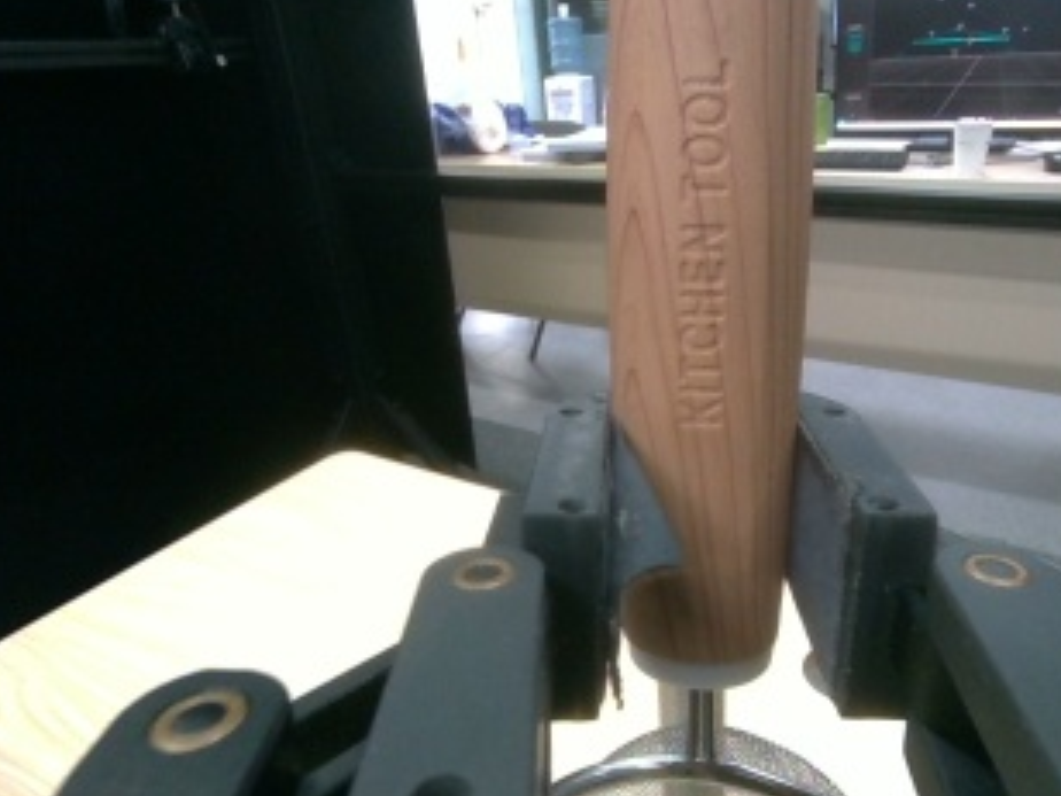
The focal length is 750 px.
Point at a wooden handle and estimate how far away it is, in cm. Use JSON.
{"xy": [711, 94], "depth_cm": 7.8}
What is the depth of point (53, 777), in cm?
41.9
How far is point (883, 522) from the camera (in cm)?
7.4
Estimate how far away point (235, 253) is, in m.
1.305
